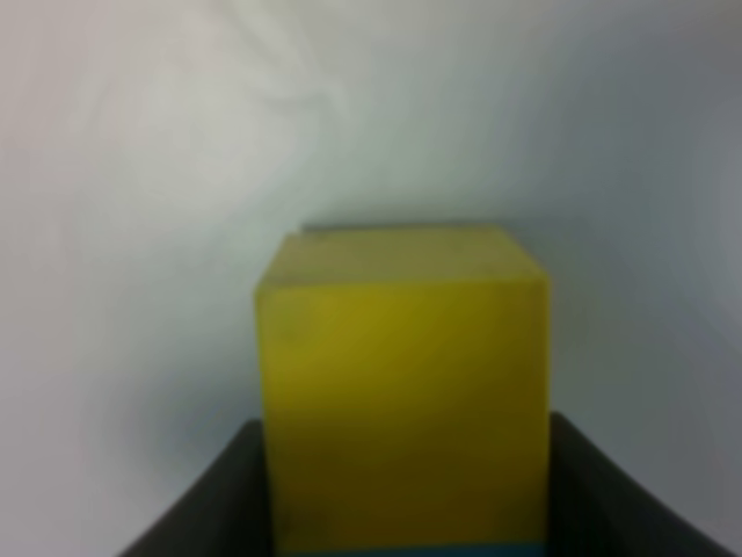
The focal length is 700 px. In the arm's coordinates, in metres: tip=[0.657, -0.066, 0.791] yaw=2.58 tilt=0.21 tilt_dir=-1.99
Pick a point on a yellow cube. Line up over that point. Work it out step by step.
Yellow cube: pixel (405, 384)
Spot straight below the gripper: (388, 455)
Offset right in the image ≈ 0.002 m
Offset up in the image ≈ 0.018 m
Image right, in the arm's axes = (cos(yaw), sin(yaw)) = (cos(2.58), sin(2.58)) = (-0.846, 0.533)
Image up, in the arm's axes = (-sin(yaw), cos(yaw)) = (-0.533, -0.846)
Move = offset right * image right + offset up * image up = 0.002 * (-0.846, 0.533) + 0.018 * (-0.533, -0.846) = (-0.011, -0.014) m
Goal = tip + move = (0.657, -0.066) + (-0.011, -0.014) = (0.646, -0.080) m
Distance to move = sqrt((-0.011)^2 + (-0.014)^2) = 0.018 m
Lined up already (within 0.02 m)? 0.018 < 0.02, so yes
